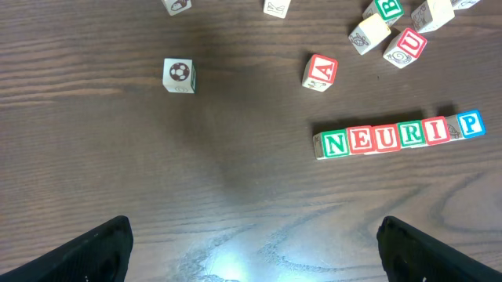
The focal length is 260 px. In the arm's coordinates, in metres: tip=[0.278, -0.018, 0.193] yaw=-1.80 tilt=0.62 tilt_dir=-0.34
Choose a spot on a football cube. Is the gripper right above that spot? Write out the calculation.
Football cube: pixel (180, 74)
Going straight down, the gripper lands at: (237, 197)
Offset right in the image ≈ -0.065 m
Offset up in the image ≈ 0.133 m
Image right, in the arm's axes = (cos(yaw), sin(yaw)) = (cos(-1.80), sin(-1.80)) = (-0.227, -0.974)
Image up, in the arm's axes = (-sin(yaw), cos(yaw)) = (0.974, -0.227)
Move = offset right × image right + offset up × image up = -0.065 × (-0.227, -0.974) + 0.133 × (0.974, -0.227) = (0.144, 0.033) m
Goal = tip + move = (0.278, -0.018) + (0.144, 0.033) = (0.422, 0.015) m
Length of the move = √(0.144² + 0.033²) = 0.148 m
Lined up (within 0.02 m)? 0.148 ≥ 0.02, so no
